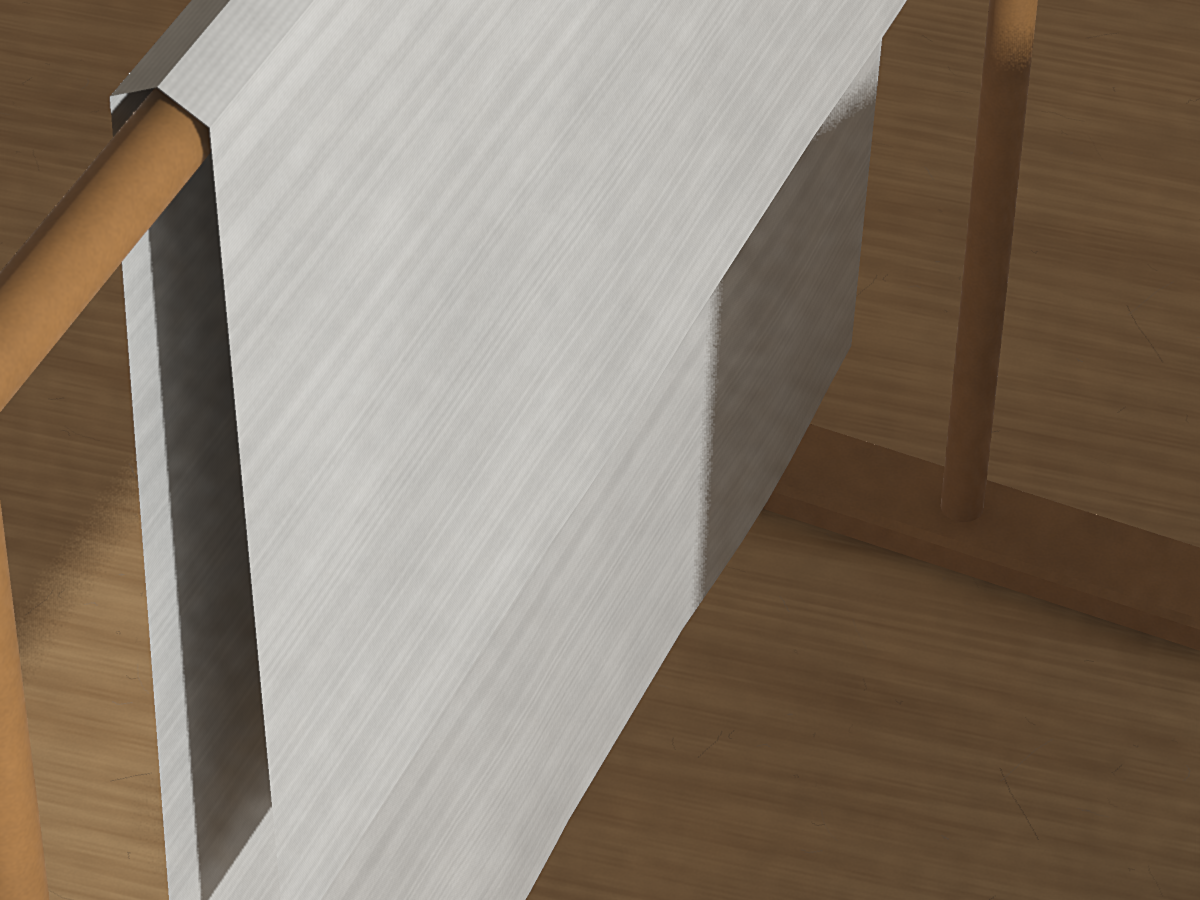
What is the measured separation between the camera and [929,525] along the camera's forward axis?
117.2 centimetres

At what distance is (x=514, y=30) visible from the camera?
69.5cm

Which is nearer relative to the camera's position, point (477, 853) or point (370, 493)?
point (370, 493)

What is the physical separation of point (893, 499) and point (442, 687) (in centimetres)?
43.9

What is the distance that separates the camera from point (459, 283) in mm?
705

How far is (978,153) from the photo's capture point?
1084mm

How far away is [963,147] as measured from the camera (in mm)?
1308

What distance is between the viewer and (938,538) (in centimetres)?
116.9

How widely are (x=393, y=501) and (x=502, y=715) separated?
0.176 metres

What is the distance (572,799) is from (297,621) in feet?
0.917

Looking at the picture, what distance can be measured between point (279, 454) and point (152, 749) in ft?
1.590

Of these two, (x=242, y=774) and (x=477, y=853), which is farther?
(x=477, y=853)

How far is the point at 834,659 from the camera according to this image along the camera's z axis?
3.777 ft

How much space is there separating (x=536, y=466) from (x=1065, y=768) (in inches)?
15.29

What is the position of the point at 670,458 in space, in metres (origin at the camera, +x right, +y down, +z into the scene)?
(0.016, 0.002, 0.937)

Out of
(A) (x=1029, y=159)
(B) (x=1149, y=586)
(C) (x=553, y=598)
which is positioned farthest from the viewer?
(A) (x=1029, y=159)

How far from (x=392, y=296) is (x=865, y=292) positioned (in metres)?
0.593

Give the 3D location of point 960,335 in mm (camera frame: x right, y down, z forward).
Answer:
(97, -31, 1128)

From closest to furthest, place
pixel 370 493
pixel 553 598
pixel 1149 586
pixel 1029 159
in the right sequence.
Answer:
pixel 370 493
pixel 553 598
pixel 1149 586
pixel 1029 159

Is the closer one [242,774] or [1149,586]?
[242,774]

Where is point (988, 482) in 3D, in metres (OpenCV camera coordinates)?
(0.109, 0.009, 1.185)

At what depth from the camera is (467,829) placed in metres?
0.878

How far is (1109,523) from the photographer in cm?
117.3
